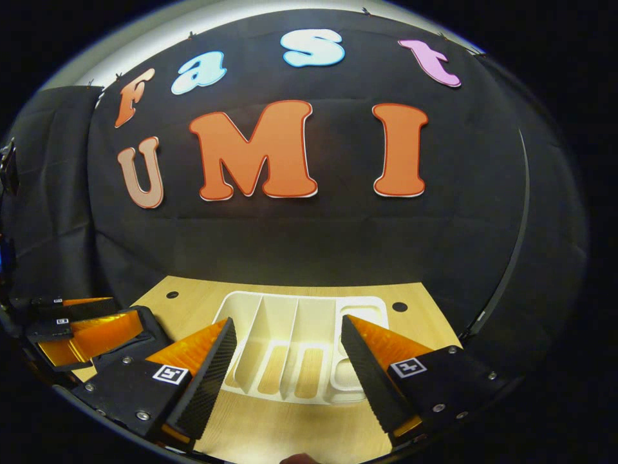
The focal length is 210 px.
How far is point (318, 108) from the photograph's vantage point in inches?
17.56

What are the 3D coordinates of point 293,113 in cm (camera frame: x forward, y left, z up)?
(45.3, 2.7, 35.0)

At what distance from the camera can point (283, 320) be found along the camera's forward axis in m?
0.445

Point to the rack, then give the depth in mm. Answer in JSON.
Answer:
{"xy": [298, 348], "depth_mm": 423}

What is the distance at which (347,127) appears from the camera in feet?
1.519

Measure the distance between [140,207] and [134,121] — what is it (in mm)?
423

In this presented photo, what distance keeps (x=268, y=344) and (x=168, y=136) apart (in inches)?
30.72

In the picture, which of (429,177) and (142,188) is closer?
(429,177)

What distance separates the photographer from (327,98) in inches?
16.98

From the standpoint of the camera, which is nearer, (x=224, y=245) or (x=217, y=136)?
(x=217, y=136)

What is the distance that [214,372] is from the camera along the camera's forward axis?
0.254 ft

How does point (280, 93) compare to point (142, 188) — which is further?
point (142, 188)

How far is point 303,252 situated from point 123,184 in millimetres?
817

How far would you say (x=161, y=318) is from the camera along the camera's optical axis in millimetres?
500

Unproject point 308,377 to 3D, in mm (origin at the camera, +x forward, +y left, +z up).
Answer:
(330, -13, -343)

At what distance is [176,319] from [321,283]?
520 millimetres

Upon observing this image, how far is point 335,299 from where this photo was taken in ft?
1.329

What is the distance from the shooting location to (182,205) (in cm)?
60.5
